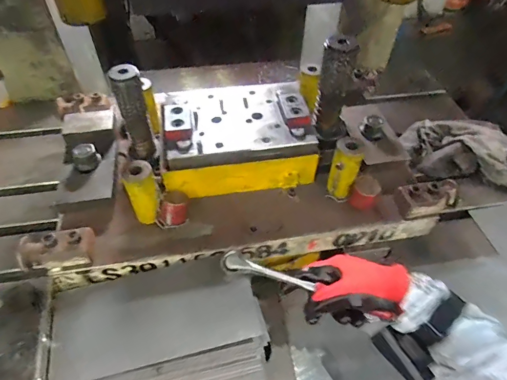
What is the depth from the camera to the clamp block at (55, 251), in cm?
48.7
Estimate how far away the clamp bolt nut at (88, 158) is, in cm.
57.9
